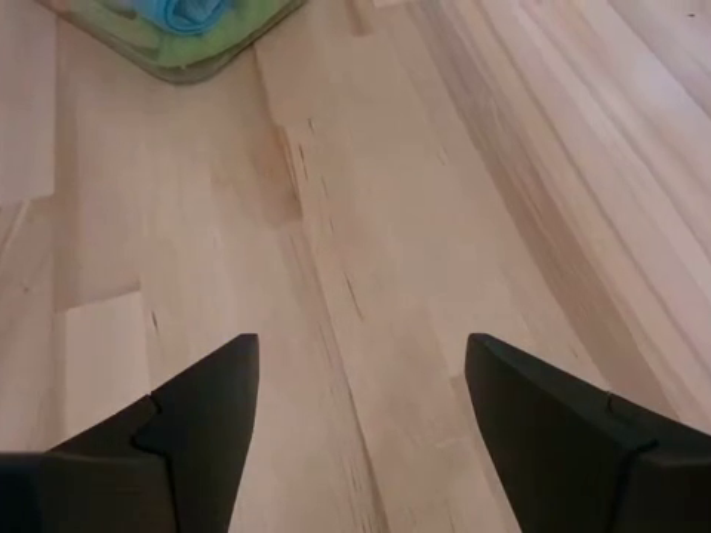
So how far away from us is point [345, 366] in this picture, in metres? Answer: 0.230m.
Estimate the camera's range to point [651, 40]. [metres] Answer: 0.336m.
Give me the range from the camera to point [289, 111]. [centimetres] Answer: 30.5cm.
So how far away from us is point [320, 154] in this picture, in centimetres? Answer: 28.9cm.
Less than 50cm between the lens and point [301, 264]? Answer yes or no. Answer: Yes.
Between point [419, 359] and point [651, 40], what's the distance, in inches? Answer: 11.0in.
